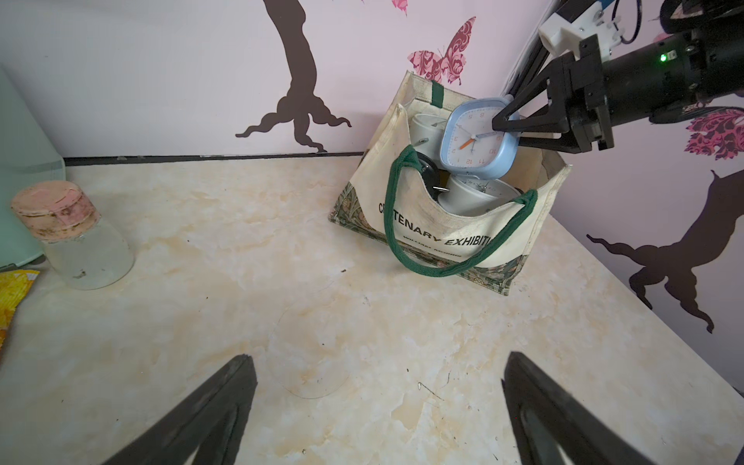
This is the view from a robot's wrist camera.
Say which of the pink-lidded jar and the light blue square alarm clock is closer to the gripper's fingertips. The light blue square alarm clock
